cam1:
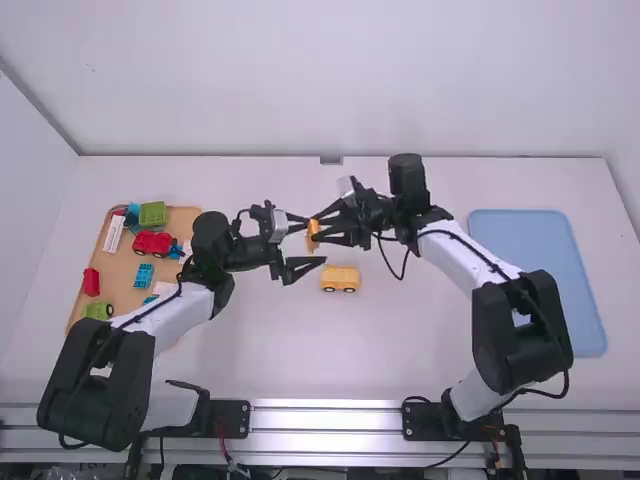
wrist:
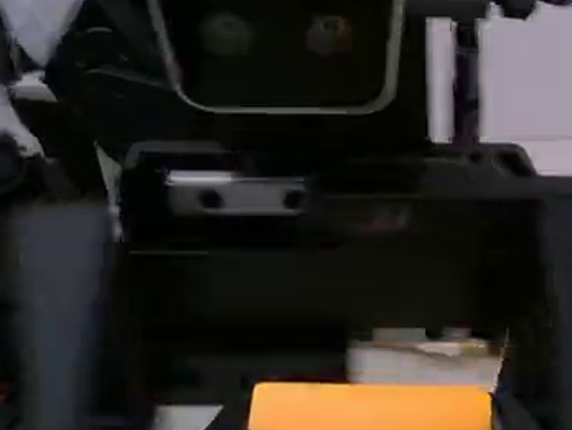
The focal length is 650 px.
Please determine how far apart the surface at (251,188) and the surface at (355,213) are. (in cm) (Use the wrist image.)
2.6 cm

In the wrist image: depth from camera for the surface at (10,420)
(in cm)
45.3 cm

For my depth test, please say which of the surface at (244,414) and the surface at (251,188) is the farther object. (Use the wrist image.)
the surface at (251,188)

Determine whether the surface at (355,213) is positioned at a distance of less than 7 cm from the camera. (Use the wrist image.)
nope

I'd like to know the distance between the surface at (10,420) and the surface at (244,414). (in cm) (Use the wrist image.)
41.9 cm

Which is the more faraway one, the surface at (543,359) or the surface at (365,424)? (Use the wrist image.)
the surface at (543,359)

